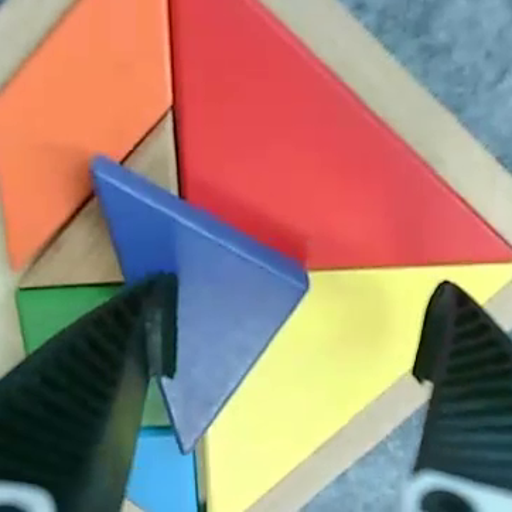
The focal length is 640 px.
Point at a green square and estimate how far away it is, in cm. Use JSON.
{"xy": [48, 310], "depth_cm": 13.1}
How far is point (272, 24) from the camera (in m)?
0.116
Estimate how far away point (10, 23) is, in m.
0.115
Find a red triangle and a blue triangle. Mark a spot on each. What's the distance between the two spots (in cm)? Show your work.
Red triangle: pixel (287, 157), depth: about 12.2 cm
Blue triangle: pixel (239, 286), depth: about 12.0 cm
Offset across the image: about 2.6 cm
Depth offset = 12.2 - 12.0 = 0.2 cm
Distance = sqrt(offset across the image^2 + depth offset^2) = sqrt(2.6^2 + 0.2^2) = 2.6 cm
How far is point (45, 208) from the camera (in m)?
0.124
